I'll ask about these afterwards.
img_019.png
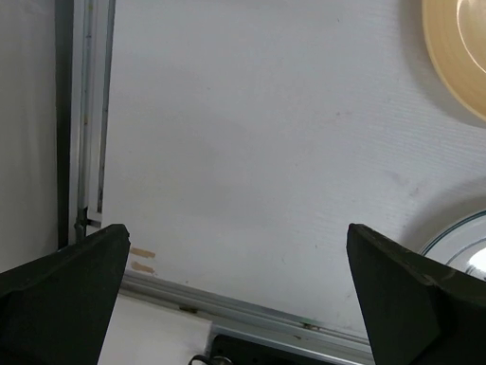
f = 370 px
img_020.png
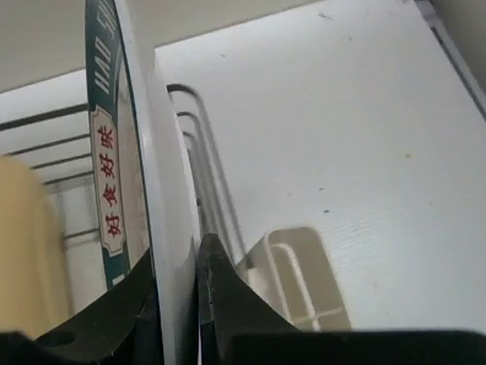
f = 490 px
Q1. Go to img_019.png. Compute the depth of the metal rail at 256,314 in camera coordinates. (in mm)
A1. 389 mm, roughly.

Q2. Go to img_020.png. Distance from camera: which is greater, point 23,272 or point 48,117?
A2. Point 48,117 is further away.

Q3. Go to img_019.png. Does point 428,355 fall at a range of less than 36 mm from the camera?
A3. Nope.

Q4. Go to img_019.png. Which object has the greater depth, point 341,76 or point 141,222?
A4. Point 141,222 is the more distant one.

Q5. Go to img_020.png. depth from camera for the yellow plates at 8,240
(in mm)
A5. Close to 280 mm.

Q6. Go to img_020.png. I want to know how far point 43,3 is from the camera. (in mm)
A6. Estimated at 436 mm.

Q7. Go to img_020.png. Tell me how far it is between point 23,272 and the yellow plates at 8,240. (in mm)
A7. 22 mm or so.

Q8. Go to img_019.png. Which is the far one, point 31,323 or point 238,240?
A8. Point 238,240 is the farther one.

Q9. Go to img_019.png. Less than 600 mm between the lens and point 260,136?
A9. Yep.

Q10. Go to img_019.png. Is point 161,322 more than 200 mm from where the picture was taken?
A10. Yep.

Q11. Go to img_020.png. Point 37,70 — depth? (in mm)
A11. Point 37,70 sits about 514 mm away.

